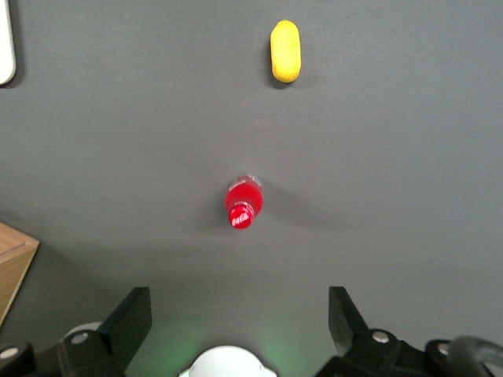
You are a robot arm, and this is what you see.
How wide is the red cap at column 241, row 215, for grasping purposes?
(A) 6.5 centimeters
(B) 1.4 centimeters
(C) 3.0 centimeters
C
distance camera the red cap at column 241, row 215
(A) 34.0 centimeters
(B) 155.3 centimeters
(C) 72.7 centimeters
A
